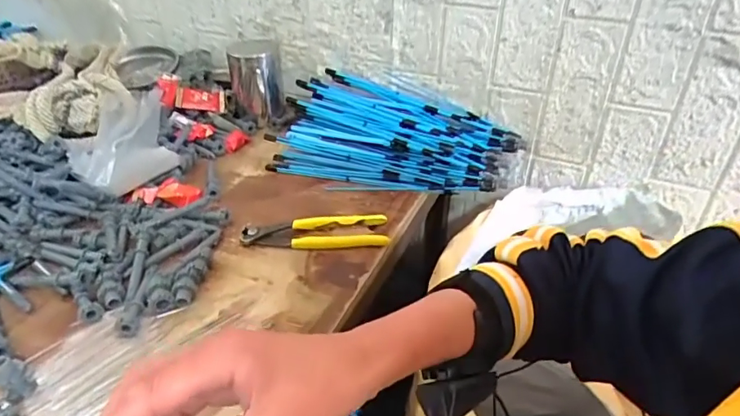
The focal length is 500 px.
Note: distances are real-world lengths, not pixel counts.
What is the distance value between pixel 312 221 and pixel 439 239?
369mm

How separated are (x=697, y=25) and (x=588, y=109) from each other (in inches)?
5.95

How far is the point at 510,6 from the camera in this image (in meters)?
0.66

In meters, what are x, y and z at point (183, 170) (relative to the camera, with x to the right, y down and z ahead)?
(-0.255, -0.052, 0.685)

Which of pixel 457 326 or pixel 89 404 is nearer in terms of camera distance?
pixel 457 326

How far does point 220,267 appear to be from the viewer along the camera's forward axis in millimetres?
536

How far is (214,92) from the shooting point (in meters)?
0.83

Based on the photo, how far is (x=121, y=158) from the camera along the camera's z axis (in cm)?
66.8

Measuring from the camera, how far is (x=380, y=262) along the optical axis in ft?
1.80

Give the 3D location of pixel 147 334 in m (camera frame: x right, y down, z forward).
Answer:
(-0.207, 0.118, 0.465)

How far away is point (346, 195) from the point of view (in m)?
0.66

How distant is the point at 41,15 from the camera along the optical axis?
1.07 m

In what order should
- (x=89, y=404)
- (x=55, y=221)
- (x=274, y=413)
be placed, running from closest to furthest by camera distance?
(x=274, y=413)
(x=89, y=404)
(x=55, y=221)

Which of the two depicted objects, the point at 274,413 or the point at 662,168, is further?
the point at 662,168

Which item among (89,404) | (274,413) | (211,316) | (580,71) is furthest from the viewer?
(580,71)

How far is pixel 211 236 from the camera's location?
1.876ft

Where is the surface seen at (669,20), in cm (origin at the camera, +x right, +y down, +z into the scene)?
(35.3, -22.1, 59.0)

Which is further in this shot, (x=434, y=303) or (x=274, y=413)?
(x=434, y=303)

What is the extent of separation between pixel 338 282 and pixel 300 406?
272 millimetres

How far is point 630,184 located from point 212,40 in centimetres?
71.8

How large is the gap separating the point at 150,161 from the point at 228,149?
0.11m

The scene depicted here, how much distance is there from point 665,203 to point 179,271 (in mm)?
639

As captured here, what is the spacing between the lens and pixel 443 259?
627 millimetres
